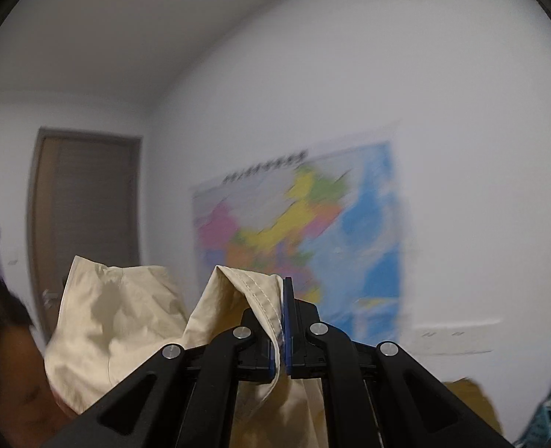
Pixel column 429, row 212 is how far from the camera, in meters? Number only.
0.489
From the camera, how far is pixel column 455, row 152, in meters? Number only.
0.436
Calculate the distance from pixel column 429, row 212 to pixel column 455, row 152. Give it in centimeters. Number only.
18.1
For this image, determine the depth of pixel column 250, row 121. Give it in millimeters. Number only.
866
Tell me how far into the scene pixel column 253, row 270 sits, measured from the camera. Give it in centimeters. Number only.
85.4
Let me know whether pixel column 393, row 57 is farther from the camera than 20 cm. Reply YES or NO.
YES
